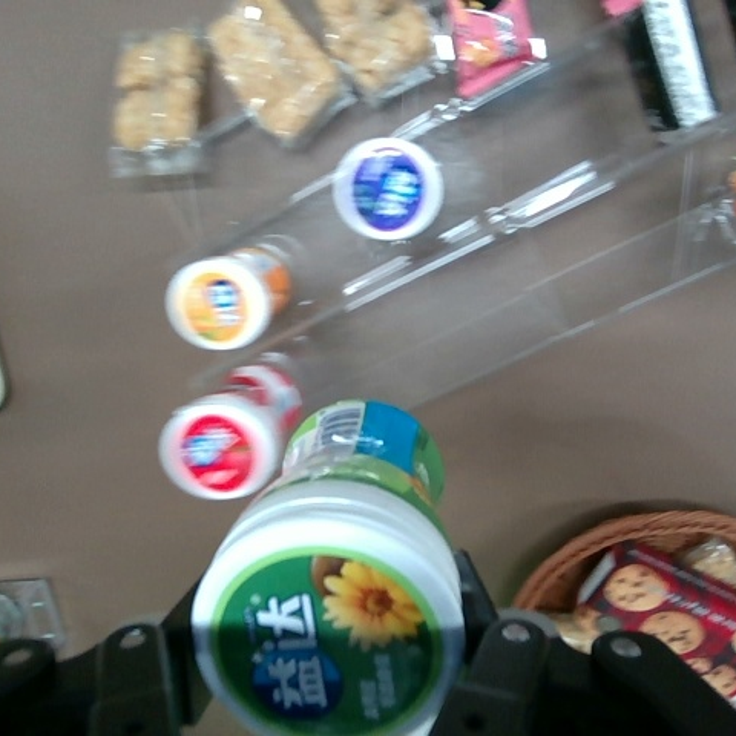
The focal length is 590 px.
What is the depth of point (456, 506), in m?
0.568
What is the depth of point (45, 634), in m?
0.629
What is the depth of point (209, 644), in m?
0.113
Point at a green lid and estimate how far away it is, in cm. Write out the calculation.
Location: (328, 635)
Edge pixels: (192, 619), (462, 619)
Size in pixels = 462 - 192 = 270 px
Physical size ≈ 5.2 cm
Distance from the camera = focal length × physical size / size in pixels = 590 × 5.2 / 270 = 11.4 cm
